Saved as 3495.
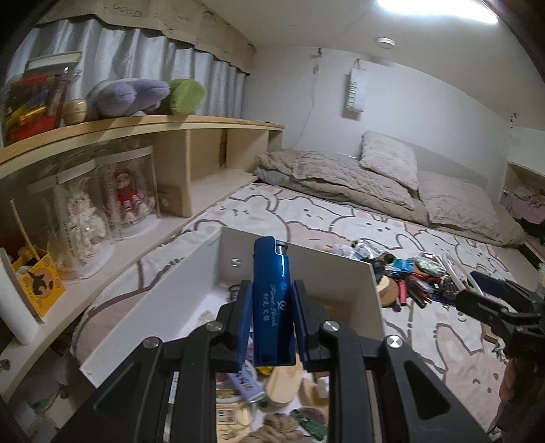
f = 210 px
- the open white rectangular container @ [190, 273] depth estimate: 27.8 cm
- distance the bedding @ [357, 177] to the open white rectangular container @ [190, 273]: 94.1 cm
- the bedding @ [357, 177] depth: 96.1 cm
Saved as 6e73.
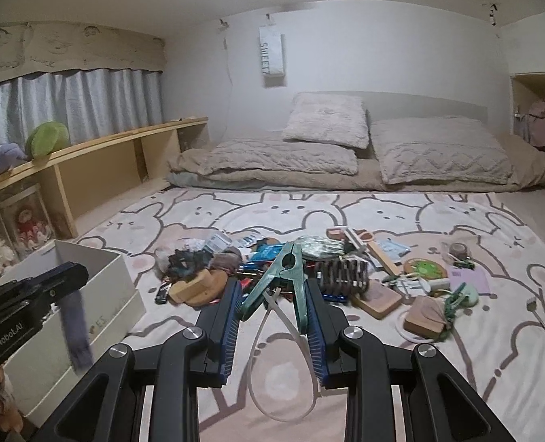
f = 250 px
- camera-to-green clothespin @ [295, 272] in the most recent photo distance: 11.9 cm
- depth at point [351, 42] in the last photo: 102.8 cm
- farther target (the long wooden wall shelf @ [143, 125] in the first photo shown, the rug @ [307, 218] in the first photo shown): The rug
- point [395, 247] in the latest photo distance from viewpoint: 51.8 cm
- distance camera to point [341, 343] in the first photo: 6.5 cm
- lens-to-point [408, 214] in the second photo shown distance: 67.9 cm
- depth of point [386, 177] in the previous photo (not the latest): 101.0 cm
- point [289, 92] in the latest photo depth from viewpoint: 123.7 cm
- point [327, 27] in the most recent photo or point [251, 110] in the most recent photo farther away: Point [251, 110] in the most recent photo
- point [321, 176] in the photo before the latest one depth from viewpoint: 95.4 cm
